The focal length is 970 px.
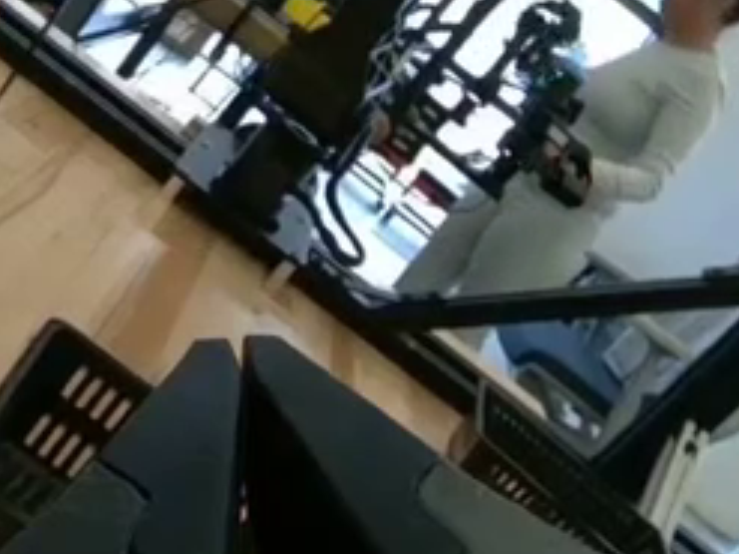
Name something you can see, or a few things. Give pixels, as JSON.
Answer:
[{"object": "person", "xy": [665, 85]}]

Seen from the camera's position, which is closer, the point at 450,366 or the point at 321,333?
the point at 321,333

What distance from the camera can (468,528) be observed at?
6.8 centimetres

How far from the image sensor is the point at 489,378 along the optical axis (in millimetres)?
823

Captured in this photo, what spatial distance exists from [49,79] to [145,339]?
0.995 ft

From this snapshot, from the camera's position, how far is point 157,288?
1.918 feet

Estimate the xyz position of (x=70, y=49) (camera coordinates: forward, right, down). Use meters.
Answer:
(0.785, -0.252, -0.193)

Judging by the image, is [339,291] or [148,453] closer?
[148,453]

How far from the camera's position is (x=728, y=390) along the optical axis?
818 mm

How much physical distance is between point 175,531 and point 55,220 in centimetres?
52.5

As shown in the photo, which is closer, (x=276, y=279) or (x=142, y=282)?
(x=142, y=282)

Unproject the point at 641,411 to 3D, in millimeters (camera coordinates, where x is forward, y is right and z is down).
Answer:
(840, 207, 105)

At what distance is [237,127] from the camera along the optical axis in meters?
0.793

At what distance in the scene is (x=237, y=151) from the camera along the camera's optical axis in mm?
764

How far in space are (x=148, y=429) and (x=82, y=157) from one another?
0.625m

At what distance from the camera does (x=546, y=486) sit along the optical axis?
2.371 ft

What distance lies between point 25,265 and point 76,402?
15.1 cm

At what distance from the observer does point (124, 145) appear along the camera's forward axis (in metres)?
0.739
